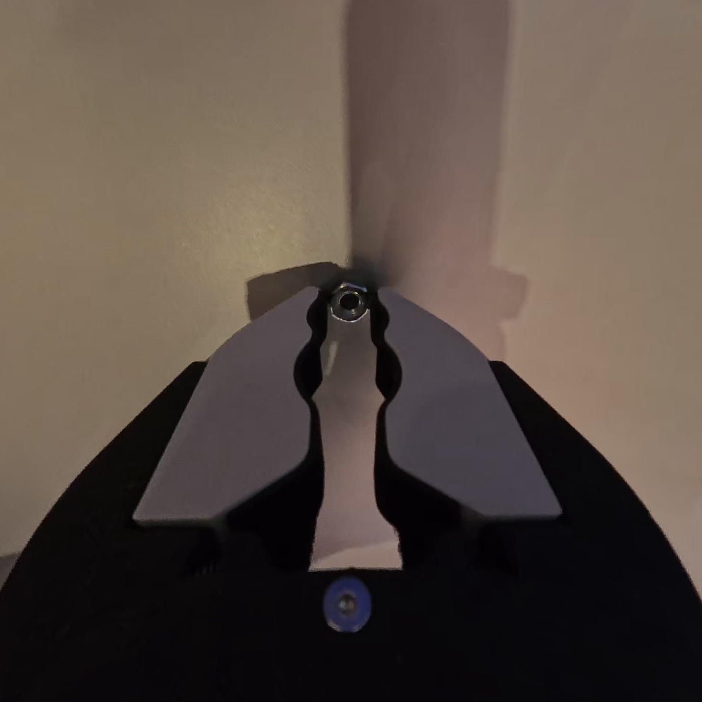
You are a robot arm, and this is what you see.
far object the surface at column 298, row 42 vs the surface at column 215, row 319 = surface at column 215, row 319
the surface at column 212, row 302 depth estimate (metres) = 0.14
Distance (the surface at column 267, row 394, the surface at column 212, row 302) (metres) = 0.07
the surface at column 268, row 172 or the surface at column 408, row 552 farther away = surface at column 408, row 552
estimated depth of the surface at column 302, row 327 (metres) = 0.11
